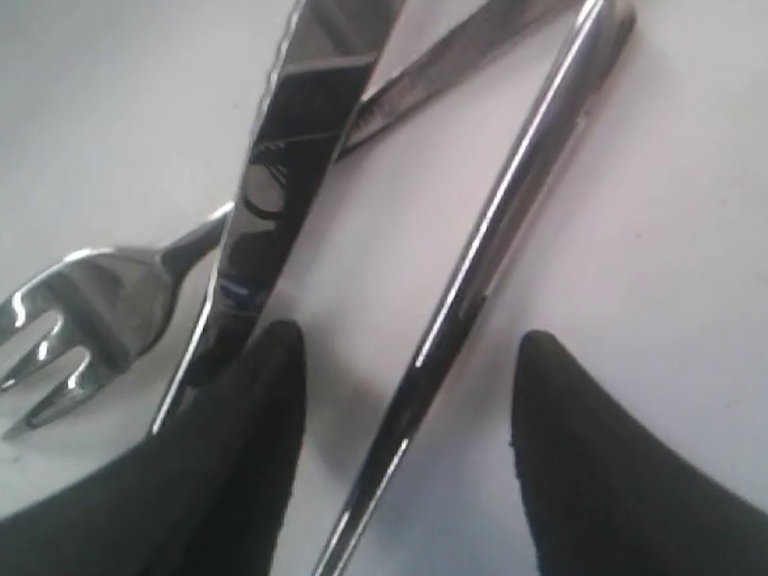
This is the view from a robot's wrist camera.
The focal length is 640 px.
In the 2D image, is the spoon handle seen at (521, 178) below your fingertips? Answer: No.
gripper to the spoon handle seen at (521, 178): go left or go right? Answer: Looks like right.
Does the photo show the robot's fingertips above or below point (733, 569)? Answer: In the photo, the robot's fingertips are above point (733, 569).
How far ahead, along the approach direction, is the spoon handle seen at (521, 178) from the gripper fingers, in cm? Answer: Estimated 1.6 centimeters.
